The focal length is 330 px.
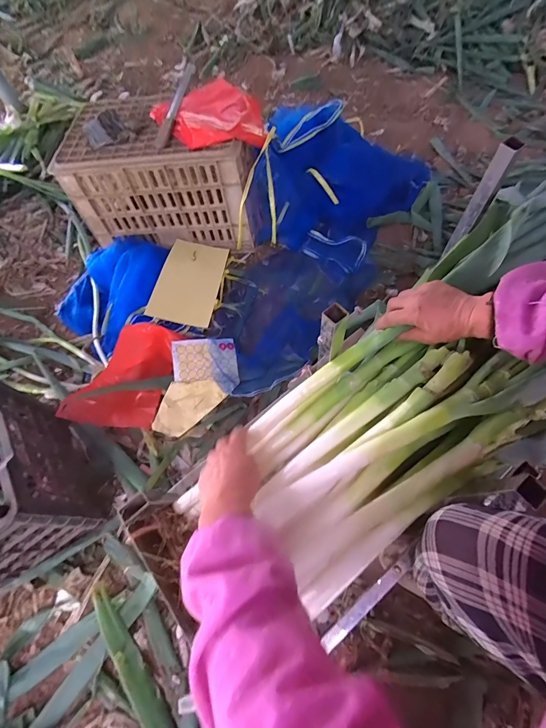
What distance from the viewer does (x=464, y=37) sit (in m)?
1.47

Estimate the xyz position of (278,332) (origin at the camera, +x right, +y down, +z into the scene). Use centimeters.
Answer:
(1.6, -8.6, 91.4)

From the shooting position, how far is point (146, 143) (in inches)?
33.26

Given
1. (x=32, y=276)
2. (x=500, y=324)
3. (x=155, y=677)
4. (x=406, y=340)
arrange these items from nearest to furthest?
(x=500, y=324)
(x=406, y=340)
(x=155, y=677)
(x=32, y=276)

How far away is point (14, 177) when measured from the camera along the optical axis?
1.25 m

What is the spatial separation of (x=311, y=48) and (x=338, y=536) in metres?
2.20

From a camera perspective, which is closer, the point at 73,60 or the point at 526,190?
the point at 526,190

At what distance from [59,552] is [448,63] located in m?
2.21

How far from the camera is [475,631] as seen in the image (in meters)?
0.32

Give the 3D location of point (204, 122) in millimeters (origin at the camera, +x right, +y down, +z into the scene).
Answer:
(-167, -591, 816)

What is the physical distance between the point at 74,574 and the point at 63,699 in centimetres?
19.5

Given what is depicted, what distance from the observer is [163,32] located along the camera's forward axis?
1.88m

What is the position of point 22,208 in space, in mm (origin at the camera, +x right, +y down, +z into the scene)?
(-904, -560, 1205)

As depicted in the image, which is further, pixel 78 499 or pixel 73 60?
pixel 73 60

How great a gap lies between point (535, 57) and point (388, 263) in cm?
134.1

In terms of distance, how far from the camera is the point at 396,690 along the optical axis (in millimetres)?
600

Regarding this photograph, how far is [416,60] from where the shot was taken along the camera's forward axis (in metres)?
1.48

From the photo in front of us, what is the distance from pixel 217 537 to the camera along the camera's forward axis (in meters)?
0.32

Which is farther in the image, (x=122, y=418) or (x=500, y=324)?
(x=122, y=418)

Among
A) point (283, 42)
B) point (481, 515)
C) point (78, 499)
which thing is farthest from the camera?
point (283, 42)

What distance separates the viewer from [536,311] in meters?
0.36

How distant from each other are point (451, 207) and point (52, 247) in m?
1.30

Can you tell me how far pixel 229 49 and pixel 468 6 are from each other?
3.677 feet
